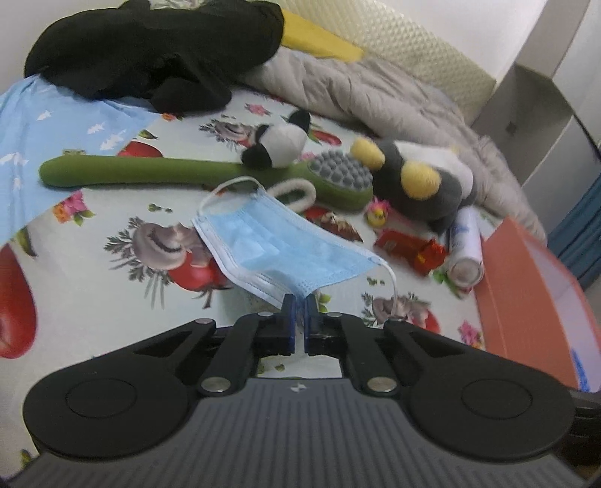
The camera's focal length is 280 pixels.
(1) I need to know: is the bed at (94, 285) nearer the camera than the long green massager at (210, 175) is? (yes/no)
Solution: Yes
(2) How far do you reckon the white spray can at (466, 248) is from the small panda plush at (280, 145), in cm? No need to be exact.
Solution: 32 cm
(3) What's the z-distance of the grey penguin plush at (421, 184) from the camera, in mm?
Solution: 347 mm
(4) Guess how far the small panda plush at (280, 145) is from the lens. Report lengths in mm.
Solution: 310 mm
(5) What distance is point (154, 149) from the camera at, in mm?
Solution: 325 mm
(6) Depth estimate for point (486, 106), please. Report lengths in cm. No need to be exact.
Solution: 162 cm
